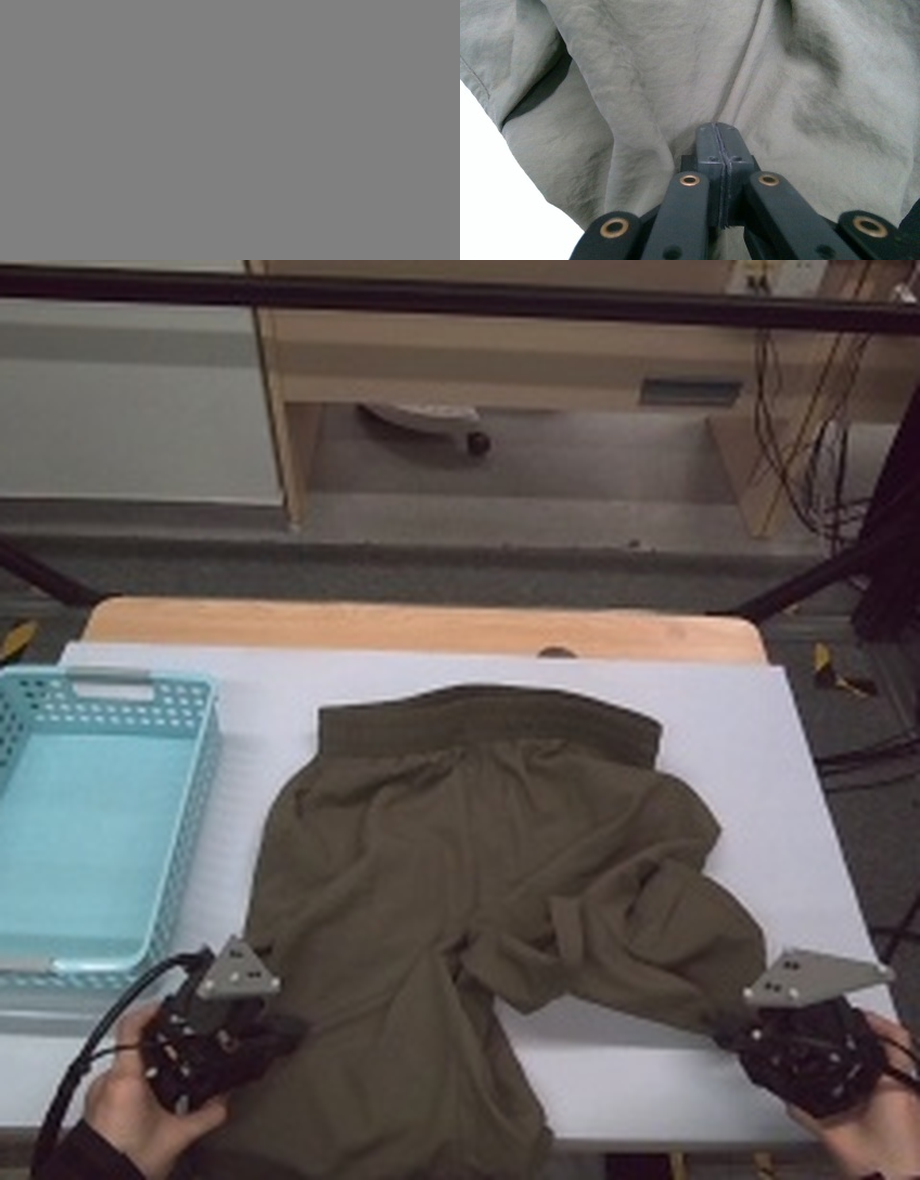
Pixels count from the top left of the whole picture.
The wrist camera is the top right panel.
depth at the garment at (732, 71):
10.8 centimetres
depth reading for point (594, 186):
9.9 centimetres
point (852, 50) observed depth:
11.2 centimetres
